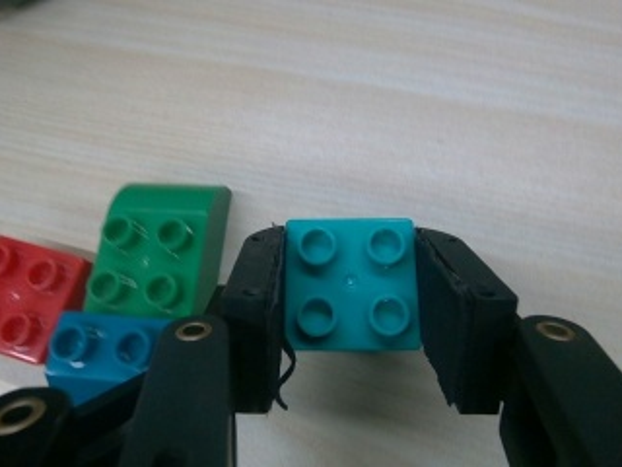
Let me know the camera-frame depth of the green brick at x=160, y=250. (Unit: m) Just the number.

0.123

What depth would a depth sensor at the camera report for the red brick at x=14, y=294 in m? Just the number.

0.123

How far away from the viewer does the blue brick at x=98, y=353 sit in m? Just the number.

0.109

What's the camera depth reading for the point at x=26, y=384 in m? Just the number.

0.134

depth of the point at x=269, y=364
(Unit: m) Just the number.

0.075

